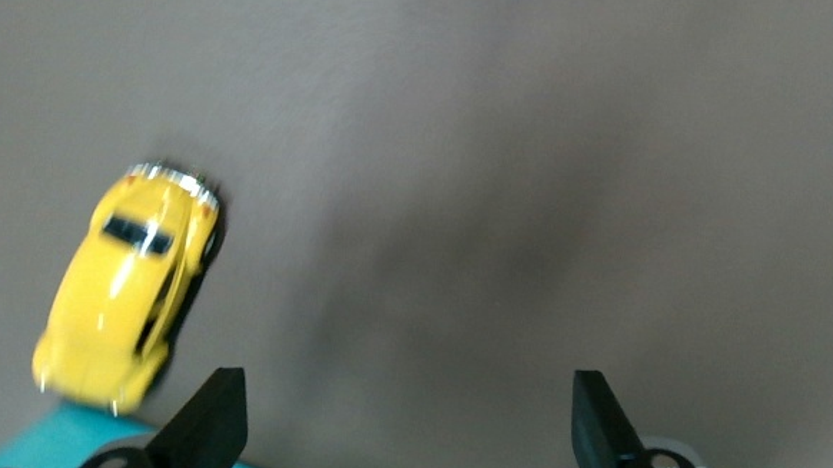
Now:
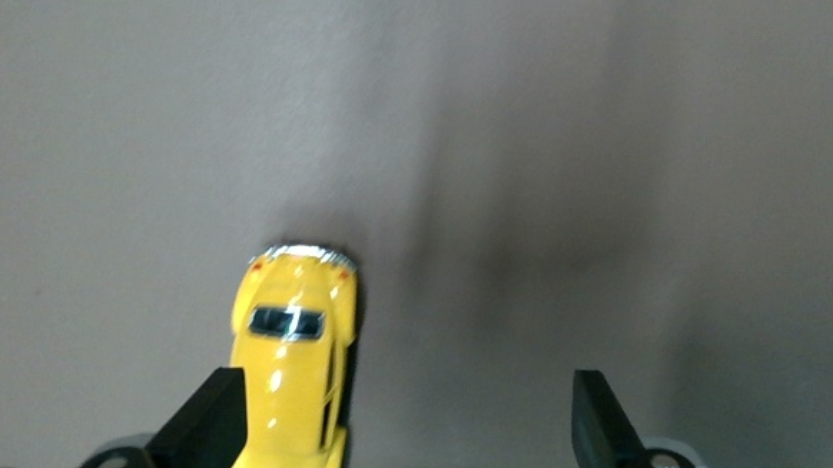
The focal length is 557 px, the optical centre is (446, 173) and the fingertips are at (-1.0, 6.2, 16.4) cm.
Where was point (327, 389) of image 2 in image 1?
[154, 304]
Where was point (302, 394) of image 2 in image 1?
[133, 304]
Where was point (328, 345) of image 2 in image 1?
[168, 267]
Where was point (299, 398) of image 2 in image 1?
[129, 307]
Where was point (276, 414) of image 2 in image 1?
[103, 315]
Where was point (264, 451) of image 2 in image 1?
[83, 348]
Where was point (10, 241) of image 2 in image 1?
out of view
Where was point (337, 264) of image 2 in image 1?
[204, 199]
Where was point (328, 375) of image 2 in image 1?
[159, 293]
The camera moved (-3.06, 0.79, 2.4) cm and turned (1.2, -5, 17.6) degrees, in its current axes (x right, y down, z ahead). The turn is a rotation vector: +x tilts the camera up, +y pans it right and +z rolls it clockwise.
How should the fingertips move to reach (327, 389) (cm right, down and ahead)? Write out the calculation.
Same point in image 1: (154, 304)
Lens distortion: small
Without the rotation = (154, 304) rotated by (-1.2, 5, -17.6) degrees = (263, 384)
Disparity in x = 263 - 327 = -64 px
Pixels from centre = 263 - 446 = -183 px
Depth = (focal length * move right - pixels from centre * move ahead) / disparity = (557 * (-3.06) - (-183) * 2.4) / (-64) = (-1704.42 - (-439.2)) / (-64) = -1265.22 / (-64) = 19.8 cm
Right of the camera = (x - centre x) * depth / focal length = (327 - 446) * 19.8 / 557 = -4.2 cm
Down from the camera = (y - centre y) * depth / focal length = (389 - 173) * 19.8 / 557 = 7.7 cm
From the fingertips = (right, down, depth) - fingertips = (-4.2, 7.7, 19.8) - (-1.0, 6.2, 16.4) = (-3.2, 1.5, 3.4) cm
Between the fingers? no
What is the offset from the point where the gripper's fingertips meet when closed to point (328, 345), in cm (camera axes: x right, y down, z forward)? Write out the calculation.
Same point in image 1: (168, 267)
Lens distortion: small
Without the rotation = (168, 267) rotated by (-1.2, 5, -17.6) degrees = (266, 345)
Disparity in x = 266 - 328 = -62 px
Pixels from centre = 266 - 446 = -180 px
Depth = (focal length * move right - pixels from centre * move ahead) / disparity = (557 * (-3.06) - (-180) * 2.4) / (-62) = (-1704.42 - (-432)) / (-62) = -1272.42 / (-62) = 20.5 cm
Right of the camera = (x - centre x) * depth / focal length = (328 - 446) * 20.5 / 557 = -4.3 cm
Down from the camera = (y - centre y) * depth / focal length = (345 - 173) * 20.5 / 557 = 6.3 cm
From the fingertips = (right, down, depth) - fingertips = (-4.3, 6.3, 20.5) - (-1.0, 6.2, 16.4) = (-3.3, 0.1, 4.1) cm
Between the fingers? no
